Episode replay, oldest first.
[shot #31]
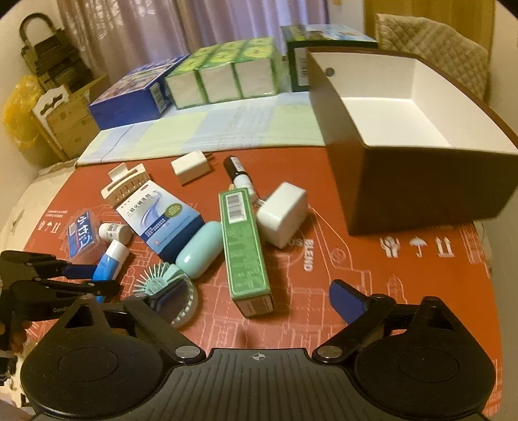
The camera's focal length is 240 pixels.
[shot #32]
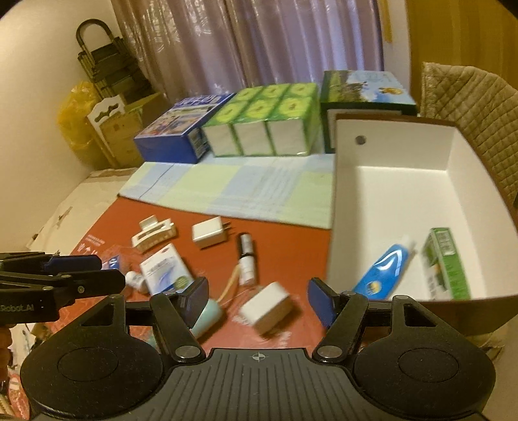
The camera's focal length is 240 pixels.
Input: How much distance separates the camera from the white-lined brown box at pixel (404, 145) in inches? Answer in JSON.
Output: {"value_in": 15}
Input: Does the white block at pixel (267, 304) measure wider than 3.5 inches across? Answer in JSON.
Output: {"value": false}
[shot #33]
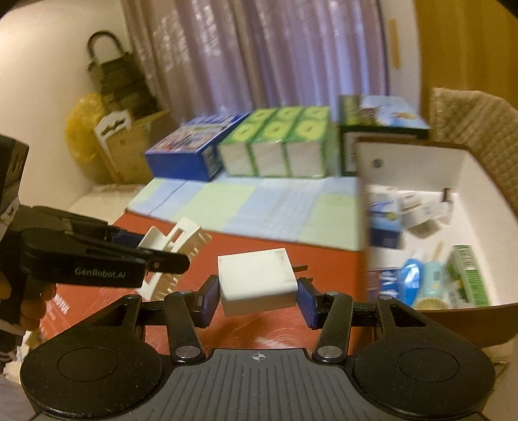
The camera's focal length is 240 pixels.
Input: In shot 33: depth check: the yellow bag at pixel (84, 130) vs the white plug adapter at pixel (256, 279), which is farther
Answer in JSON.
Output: {"value": "yellow bag"}
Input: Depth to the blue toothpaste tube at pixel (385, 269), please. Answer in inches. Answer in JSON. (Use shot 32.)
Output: {"value_in": 11}
